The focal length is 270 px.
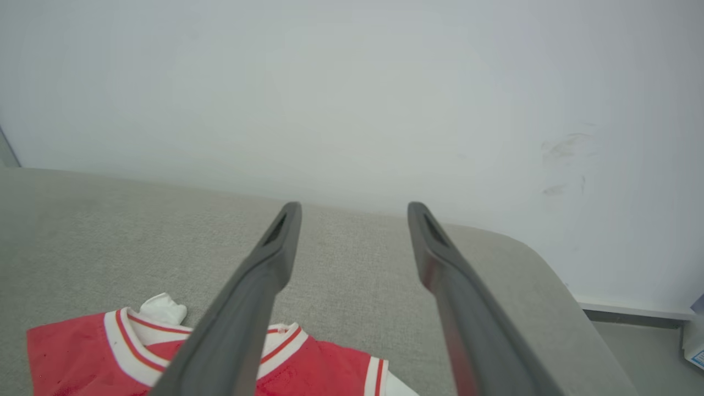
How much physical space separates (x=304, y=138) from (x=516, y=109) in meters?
0.419

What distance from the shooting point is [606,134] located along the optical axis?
0.495 m

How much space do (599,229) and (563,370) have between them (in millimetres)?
504

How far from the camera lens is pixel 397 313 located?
280mm

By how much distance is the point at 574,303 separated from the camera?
1.100 feet

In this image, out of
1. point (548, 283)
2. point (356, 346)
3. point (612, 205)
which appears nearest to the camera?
point (356, 346)

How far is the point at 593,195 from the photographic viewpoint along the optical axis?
553 mm

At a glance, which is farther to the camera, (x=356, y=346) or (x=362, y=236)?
(x=362, y=236)

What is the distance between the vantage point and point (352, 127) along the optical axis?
553 mm

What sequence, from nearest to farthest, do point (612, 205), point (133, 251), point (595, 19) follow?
point (133, 251) < point (595, 19) < point (612, 205)

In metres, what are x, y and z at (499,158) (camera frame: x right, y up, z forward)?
(0.303, 0.076, 0.543)

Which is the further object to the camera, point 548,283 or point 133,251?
point 548,283

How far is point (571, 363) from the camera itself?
0.826ft

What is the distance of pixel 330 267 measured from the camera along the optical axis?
325 millimetres

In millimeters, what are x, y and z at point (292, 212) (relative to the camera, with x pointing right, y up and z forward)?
(-22, -6, 101)

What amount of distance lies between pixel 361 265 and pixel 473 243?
191 millimetres

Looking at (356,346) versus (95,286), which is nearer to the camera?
(356,346)

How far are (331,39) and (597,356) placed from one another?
0.583 m

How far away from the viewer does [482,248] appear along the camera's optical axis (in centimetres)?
39.8

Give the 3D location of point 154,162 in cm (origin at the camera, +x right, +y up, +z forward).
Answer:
(-49.1, 8.2, 65.8)

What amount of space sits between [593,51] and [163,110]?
2.798 feet

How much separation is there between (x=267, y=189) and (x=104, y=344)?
0.468 m

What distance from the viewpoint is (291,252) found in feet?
0.296
